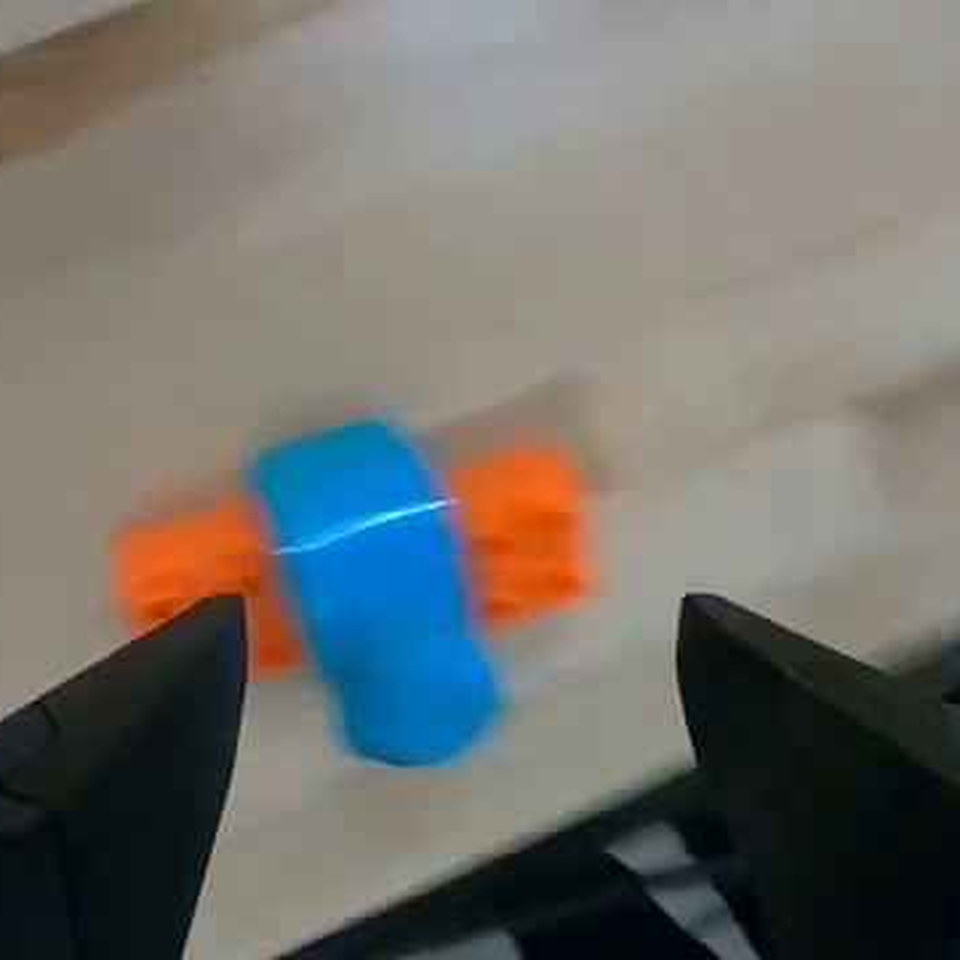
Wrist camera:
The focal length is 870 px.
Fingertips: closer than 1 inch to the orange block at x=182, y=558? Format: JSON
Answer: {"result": false}
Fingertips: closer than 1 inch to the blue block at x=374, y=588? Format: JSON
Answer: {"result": false}
